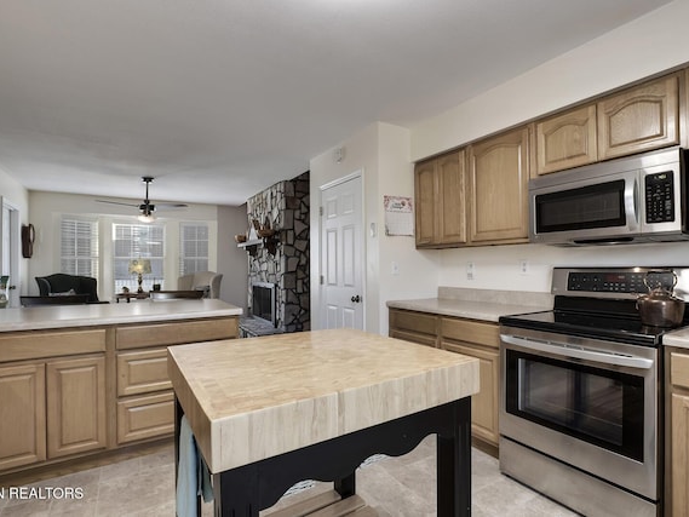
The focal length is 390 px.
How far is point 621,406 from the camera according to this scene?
65.3 inches

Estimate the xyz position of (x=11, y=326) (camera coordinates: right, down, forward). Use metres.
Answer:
(-1.73, 0.35, 2.09)

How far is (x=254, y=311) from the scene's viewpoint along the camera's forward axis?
7.23 metres

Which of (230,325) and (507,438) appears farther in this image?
(230,325)

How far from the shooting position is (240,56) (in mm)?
2306

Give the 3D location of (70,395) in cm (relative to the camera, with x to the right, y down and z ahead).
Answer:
(-154, 77, 225)

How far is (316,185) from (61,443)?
3112mm

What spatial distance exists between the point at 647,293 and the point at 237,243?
22.0 ft

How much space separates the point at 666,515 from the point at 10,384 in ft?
10.4

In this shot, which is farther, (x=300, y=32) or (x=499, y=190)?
(x=499, y=190)

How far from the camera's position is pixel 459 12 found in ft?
6.14

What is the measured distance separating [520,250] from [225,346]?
2.32 meters

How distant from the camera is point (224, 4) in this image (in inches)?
72.8

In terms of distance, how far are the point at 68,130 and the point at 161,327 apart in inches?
94.0

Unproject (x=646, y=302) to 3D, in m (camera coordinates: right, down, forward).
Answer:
(1.43, 0.21, 1.77)

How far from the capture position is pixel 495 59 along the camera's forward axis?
7.53ft

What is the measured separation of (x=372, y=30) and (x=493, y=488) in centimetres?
252

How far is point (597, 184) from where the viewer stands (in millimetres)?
2043

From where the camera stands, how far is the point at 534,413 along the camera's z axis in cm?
202

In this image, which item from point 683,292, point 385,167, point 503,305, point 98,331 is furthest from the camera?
point 385,167

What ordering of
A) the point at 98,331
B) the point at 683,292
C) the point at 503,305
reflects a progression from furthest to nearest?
the point at 503,305 → the point at 98,331 → the point at 683,292

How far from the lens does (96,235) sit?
716cm

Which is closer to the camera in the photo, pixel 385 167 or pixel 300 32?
pixel 300 32
